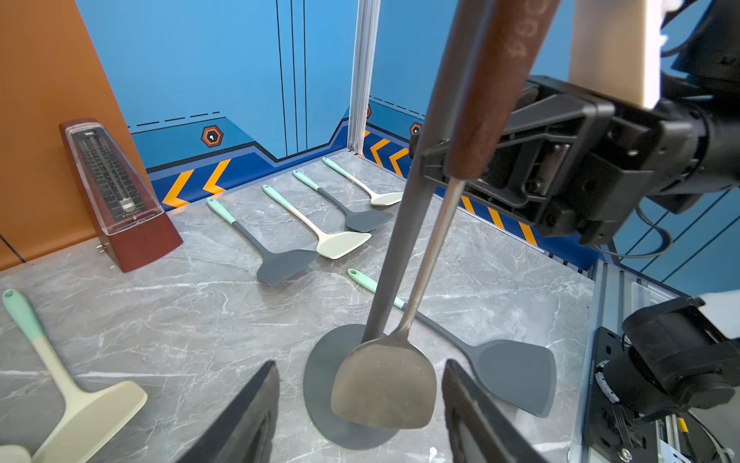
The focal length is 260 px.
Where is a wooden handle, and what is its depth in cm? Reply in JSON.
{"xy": [520, 18], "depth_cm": 7.6}
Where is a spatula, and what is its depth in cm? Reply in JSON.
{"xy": [98, 412], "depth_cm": 27.5}
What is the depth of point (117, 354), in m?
0.32
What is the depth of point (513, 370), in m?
0.34
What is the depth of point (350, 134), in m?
0.88
